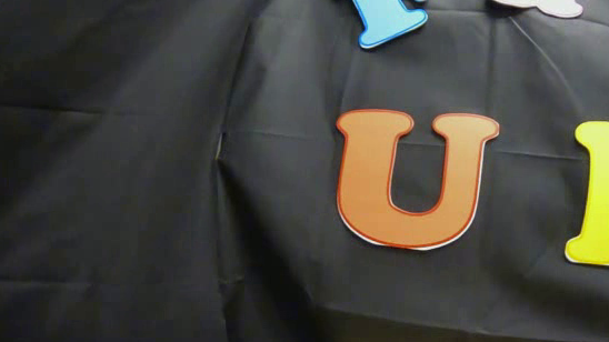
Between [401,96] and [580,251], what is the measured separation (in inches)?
19.93

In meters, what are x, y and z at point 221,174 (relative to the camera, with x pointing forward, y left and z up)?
(0.852, 0.202, -0.003)

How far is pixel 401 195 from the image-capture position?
0.662 metres

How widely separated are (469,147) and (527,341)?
43.4 centimetres

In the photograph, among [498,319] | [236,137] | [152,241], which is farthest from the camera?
[236,137]

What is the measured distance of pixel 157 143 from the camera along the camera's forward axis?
2.528 ft

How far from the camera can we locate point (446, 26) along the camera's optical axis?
727 mm

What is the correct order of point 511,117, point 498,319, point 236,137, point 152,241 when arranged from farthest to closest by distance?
1. point 236,137
2. point 152,241
3. point 511,117
4. point 498,319

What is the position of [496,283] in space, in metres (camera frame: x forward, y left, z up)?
(0.529, -0.335, -0.222)

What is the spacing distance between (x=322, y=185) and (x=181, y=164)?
1.104 feet

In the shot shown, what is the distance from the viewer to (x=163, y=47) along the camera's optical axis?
2.617 feet

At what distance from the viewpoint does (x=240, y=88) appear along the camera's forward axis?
0.896 m

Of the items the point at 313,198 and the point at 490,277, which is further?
the point at 313,198

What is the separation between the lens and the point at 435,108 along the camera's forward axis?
0.680 meters

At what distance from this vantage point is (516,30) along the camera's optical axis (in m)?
0.634

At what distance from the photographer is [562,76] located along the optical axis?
55.8 centimetres

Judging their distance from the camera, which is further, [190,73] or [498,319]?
[190,73]

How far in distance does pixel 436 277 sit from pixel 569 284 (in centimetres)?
25.1

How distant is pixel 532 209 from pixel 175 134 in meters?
0.775

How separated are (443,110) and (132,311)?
0.808 meters

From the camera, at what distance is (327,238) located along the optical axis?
712 millimetres

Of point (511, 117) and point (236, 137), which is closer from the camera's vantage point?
point (511, 117)

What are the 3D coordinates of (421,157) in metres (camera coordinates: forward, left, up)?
(0.664, -0.224, 0.034)
